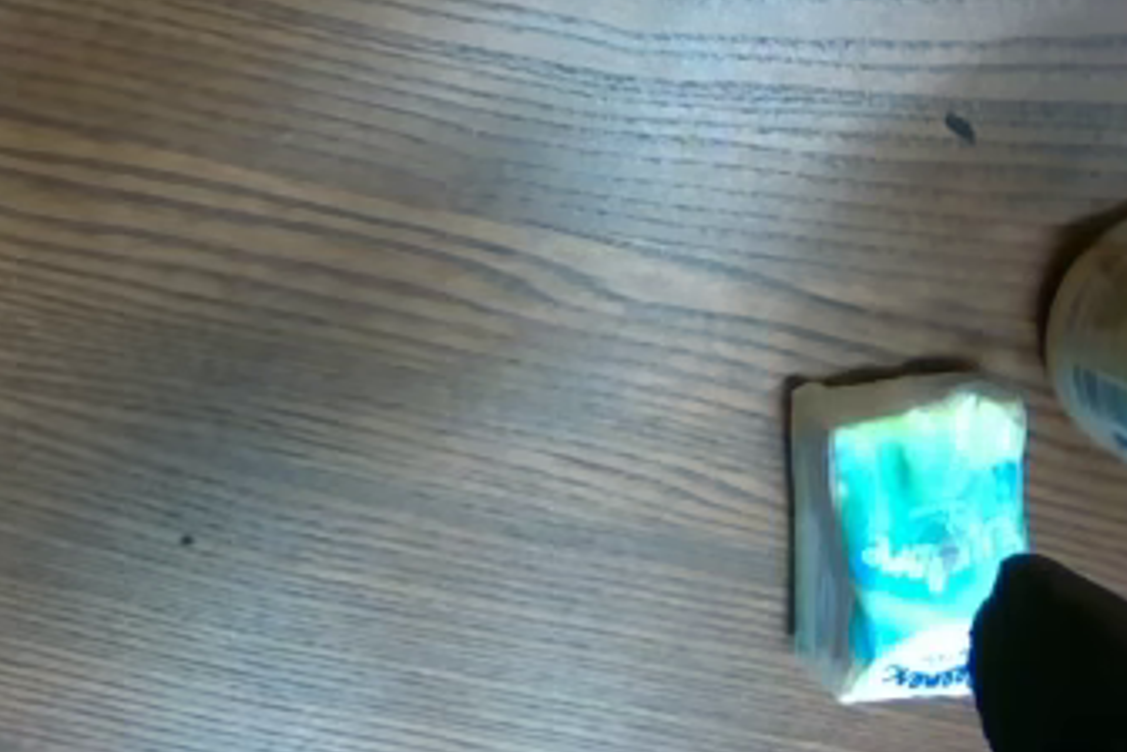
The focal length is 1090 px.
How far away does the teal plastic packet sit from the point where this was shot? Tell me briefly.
That's 24.9 cm.
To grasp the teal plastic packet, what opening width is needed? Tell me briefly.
The teal plastic packet: about 5.1 cm.
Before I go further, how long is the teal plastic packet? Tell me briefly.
Approximately 7.5 cm.
